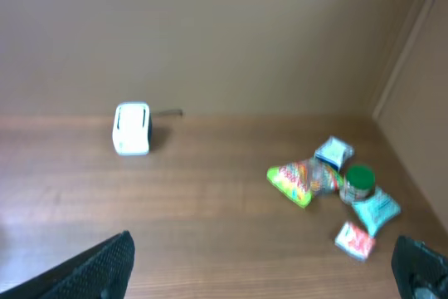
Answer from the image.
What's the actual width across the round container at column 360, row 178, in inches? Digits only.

2.5

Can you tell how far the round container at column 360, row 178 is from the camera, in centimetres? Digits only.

65.1

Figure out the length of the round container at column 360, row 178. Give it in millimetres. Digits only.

100

